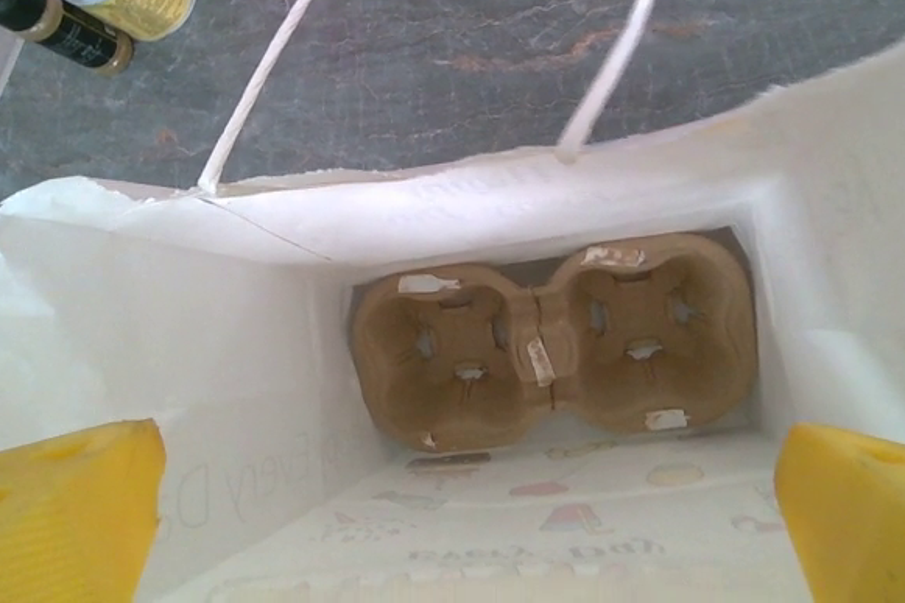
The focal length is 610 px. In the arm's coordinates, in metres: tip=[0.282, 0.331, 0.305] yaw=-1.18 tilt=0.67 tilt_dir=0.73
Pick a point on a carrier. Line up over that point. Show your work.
Carrier: pixel (550, 354)
Where the gripper would land: (588, 364)
Offset right in the picture ≈ -0.018 m
Offset up in the picture ≈ 0.006 m
Picture right, in the arm's axes = (cos(yaw), sin(yaw)) = (cos(-1.18), sin(-1.18)) = (0.381, -0.925)
Picture up, in the arm's axes = (-sin(yaw), cos(yaw)) = (0.925, 0.381)
Move = offset right × picture right + offset up × picture up = -0.018 × (0.381, -0.925) + 0.006 × (0.925, 0.381) = (-0.001, 0.019) m
Goal = tip + move = (0.282, 0.331) + (-0.001, 0.019) = (0.281, 0.350) m
Distance to move = √((-0.001)² + 0.019²) = 0.019 m
Lined up already (within 0.02 m)? 0.019 < 0.02, so yes
